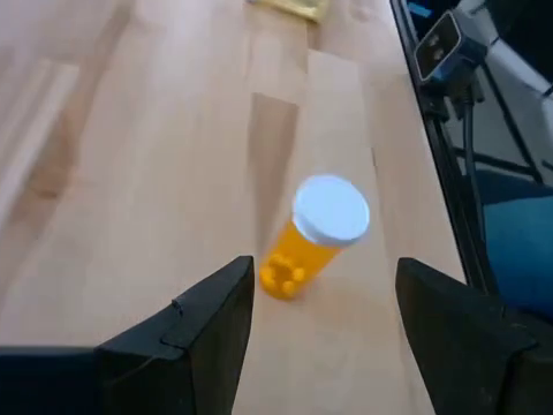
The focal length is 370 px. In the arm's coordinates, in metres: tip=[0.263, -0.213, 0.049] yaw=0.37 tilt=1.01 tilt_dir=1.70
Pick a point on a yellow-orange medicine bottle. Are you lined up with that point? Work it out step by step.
Yellow-orange medicine bottle: at (327, 224)
Spot straight below the gripper: (268, 340)
Error right in the picture ≈ -0.006 m, ignoring height (the point only appears right of the landing spot because of the viewpoint)
Error up in the picture ≈ 0.010 m
Picture right, in the arm's axes = (cos(yaw), sin(yaw)) = (cos(0.37), sin(0.37)) = (0.932, 0.362)
Picture up, in the arm's axes = (-sin(yaw), cos(yaw)) = (-0.362, 0.932)
Move = error right * picture right + error up * picture up = -0.006 * (0.932, 0.362) + 0.010 * (-0.362, 0.932) = (-0.009, 0.007) m
Target = tip + move = (0.263, -0.213) + (-0.009, 0.007) = (0.254, -0.206) m
Length of the move = sqrt((-0.009)^2 + 0.007^2) = 0.011 m
Lined up (within 0.02 m)? 0.011 < 0.02, so yes
